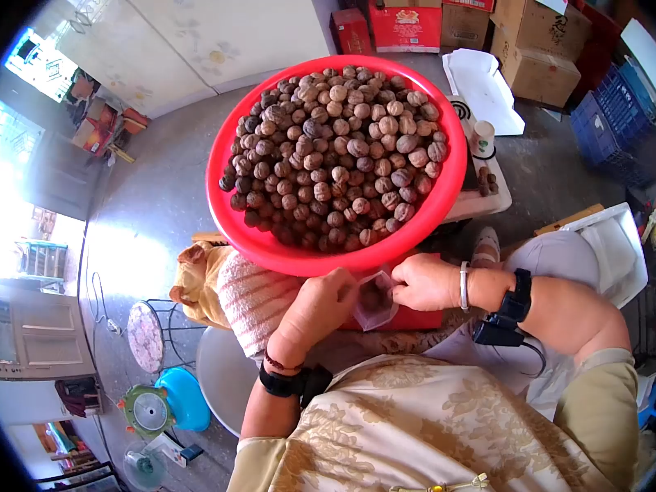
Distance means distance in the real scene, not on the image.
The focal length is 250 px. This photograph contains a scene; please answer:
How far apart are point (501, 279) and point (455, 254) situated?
0.493 m

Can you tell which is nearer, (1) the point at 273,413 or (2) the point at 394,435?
(2) the point at 394,435

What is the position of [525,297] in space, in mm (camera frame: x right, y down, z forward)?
(223, 58, 218)

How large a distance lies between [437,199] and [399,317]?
0.250 meters

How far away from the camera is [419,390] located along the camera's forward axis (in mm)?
248

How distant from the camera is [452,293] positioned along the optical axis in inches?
10.32

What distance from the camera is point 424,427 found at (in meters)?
0.199

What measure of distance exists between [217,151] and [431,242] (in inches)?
26.29

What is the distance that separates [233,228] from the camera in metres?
0.460

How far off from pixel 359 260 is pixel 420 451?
27.2 cm

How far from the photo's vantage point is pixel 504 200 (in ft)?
1.627

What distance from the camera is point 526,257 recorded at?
1.045 ft

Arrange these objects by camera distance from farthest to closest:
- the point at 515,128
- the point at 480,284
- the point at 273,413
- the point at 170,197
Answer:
the point at 170,197
the point at 515,128
the point at 273,413
the point at 480,284

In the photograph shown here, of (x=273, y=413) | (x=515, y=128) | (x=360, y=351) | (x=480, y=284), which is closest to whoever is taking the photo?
(x=480, y=284)

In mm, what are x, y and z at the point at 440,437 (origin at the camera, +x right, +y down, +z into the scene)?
(108, 190, 178)

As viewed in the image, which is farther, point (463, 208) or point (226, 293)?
point (463, 208)

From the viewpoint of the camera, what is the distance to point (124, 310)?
4.106ft

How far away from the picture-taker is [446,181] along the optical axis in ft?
1.278

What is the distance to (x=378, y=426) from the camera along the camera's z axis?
0.205 meters

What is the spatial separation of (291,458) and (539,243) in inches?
17.49

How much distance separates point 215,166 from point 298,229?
0.241m

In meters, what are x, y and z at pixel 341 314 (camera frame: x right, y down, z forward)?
(0.018, 0.095, 0.340)

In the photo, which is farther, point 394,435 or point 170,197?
point 170,197
